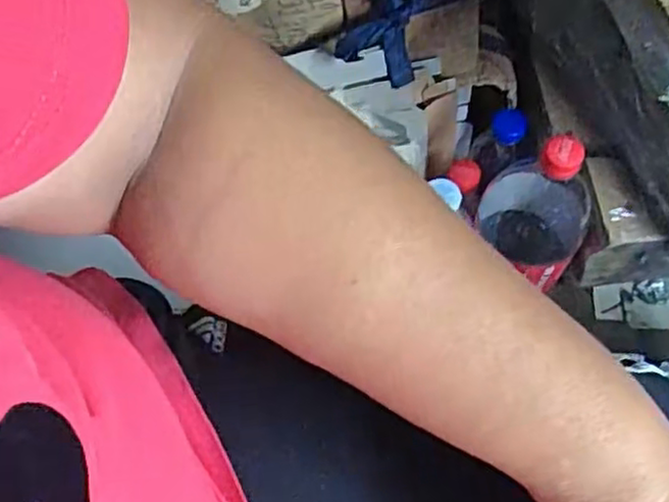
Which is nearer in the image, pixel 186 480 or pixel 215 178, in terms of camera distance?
pixel 215 178

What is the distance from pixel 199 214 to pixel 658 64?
0.314 meters

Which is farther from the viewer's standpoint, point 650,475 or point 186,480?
point 186,480

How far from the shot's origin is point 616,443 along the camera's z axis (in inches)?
8.36

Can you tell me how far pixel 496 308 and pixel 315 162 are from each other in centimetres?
7.0

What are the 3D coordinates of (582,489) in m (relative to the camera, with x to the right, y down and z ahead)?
(0.075, 0.071, 0.214)

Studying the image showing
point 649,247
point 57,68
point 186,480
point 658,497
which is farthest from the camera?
point 649,247

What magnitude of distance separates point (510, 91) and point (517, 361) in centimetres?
48.7

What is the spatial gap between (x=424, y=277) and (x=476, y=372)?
3.3 centimetres

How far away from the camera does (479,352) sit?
0.213m

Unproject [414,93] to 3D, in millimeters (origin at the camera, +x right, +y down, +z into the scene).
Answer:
(72, -142, 641)

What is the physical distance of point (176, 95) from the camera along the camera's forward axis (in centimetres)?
21.5

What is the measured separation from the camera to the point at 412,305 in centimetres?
21.5

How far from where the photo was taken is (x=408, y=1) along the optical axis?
54.8 centimetres

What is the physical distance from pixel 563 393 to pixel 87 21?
17.0 cm

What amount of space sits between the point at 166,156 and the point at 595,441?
15.5 centimetres

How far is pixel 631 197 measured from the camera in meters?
0.613

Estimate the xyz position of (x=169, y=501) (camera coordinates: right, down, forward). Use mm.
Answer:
(-53, 81, 231)

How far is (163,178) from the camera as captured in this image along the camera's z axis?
221mm

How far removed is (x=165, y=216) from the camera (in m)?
0.224

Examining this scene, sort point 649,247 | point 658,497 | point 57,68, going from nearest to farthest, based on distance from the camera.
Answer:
point 57,68 → point 658,497 → point 649,247

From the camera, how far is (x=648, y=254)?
627mm
